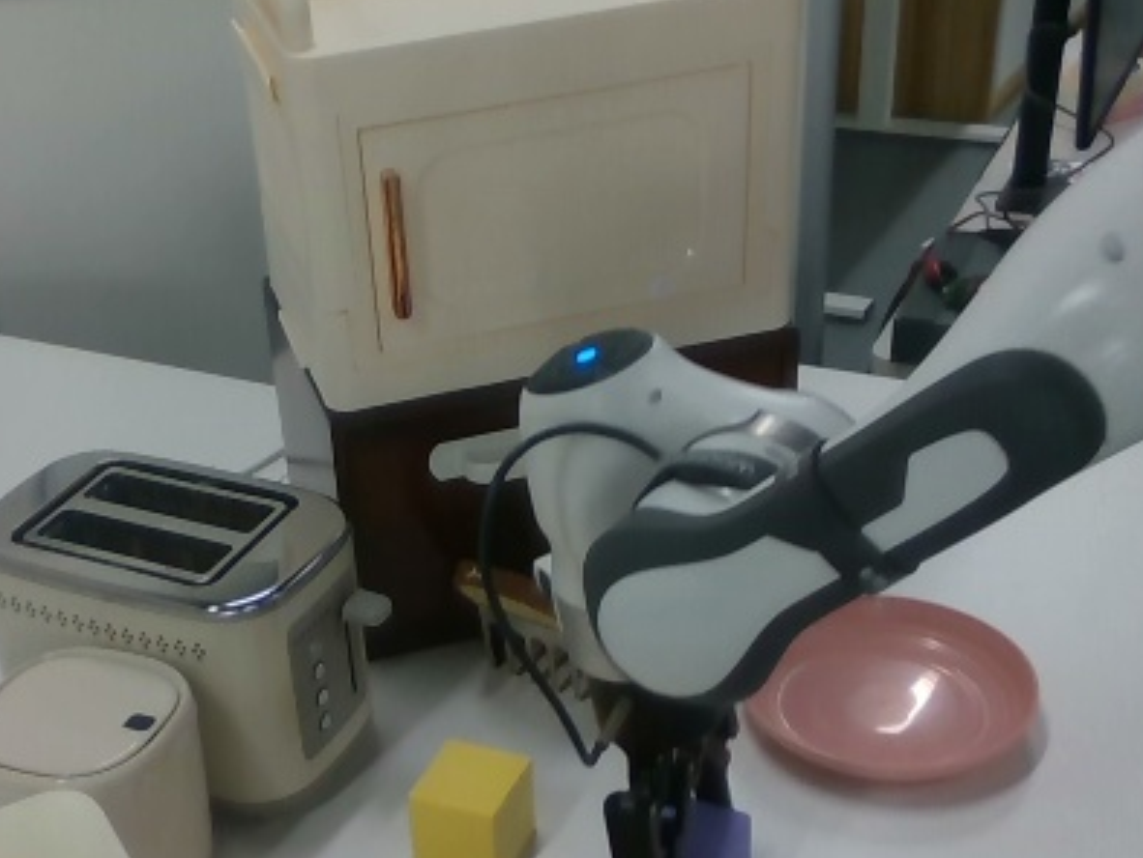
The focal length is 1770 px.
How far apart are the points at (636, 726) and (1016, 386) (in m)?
0.350
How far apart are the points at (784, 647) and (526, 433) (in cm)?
18.6
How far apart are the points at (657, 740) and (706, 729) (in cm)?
2.9
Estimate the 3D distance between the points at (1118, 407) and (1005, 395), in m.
0.043
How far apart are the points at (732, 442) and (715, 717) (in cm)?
20.0
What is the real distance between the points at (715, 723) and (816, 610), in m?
0.232
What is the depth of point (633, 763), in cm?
98.3
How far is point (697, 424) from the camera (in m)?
0.857
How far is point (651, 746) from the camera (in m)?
0.971
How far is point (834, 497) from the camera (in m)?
0.724
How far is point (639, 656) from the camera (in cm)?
79.8
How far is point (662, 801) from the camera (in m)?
0.989
